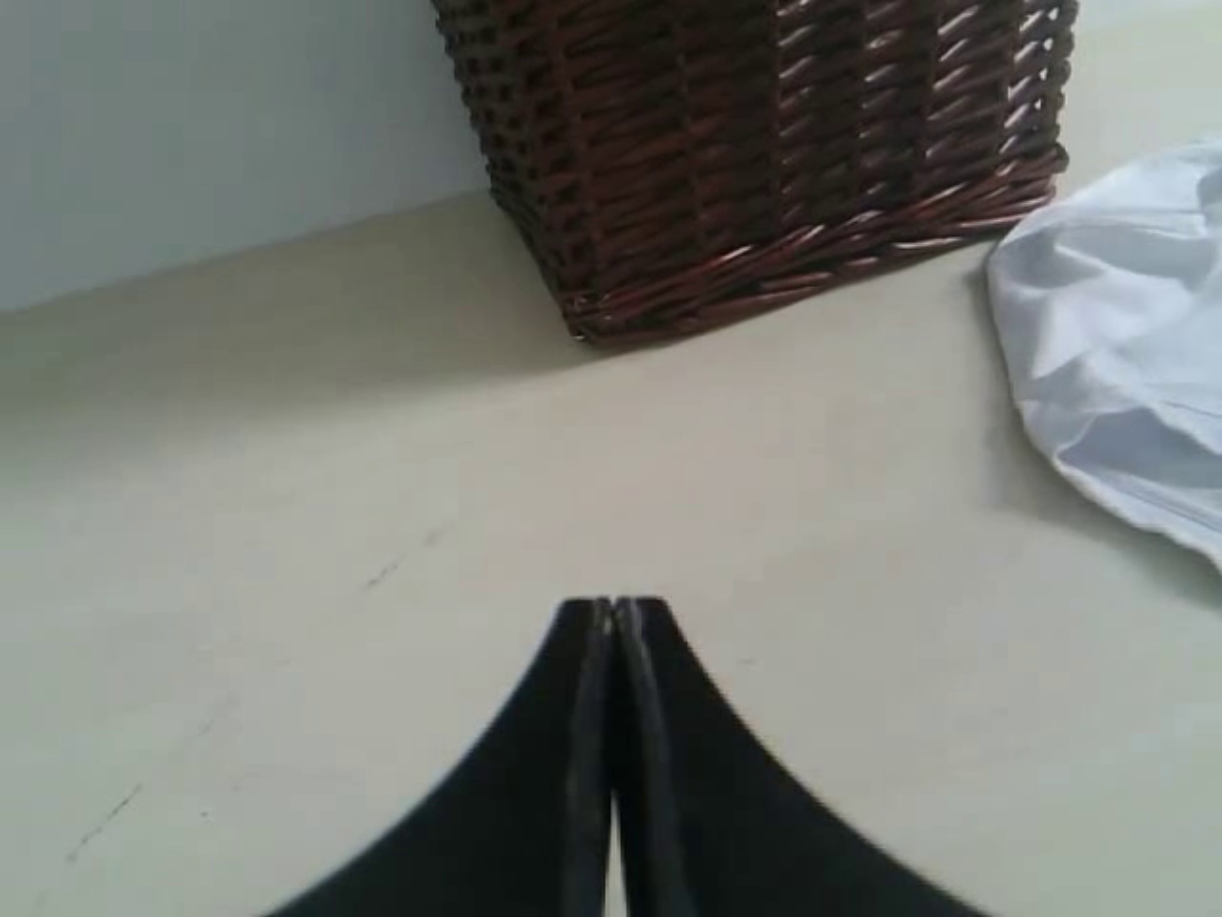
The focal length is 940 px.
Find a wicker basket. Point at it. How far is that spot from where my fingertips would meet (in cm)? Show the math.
Where the fingertips would meet: at (620, 666), depth ≈ 12.0 cm
Wicker basket: at (707, 163), depth ≈ 42.1 cm
Ahead = object depth - fingertip depth = 42.1 - 12.0 = 30.1 cm
Right of the fingertips ≈ 4.3 cm
Down from the fingertips ≈ -14.5 cm
Total distance = √(ahead² + right² + down²) = √(30.1² + 4.3² + (-14.5)²) = 33.7 cm
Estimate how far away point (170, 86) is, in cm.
56.5
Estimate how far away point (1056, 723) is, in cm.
27.8
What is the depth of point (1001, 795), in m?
0.264
